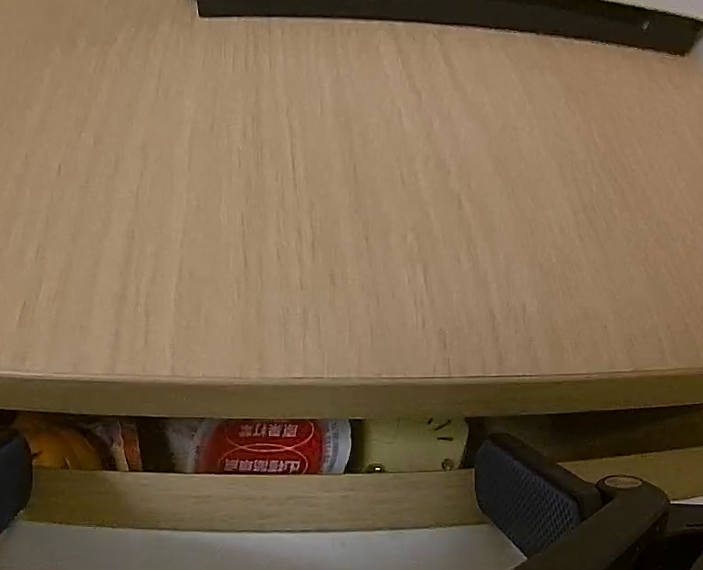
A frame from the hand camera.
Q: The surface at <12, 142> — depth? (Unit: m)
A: Looks like 0.173 m.
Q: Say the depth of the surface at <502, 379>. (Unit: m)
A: It's 0.147 m away.
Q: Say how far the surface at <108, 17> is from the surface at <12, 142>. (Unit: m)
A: Straight line: 0.068 m.
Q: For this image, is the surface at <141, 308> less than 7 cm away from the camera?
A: no
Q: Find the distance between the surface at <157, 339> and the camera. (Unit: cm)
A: Maybe 14.1 cm.
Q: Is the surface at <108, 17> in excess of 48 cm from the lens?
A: no
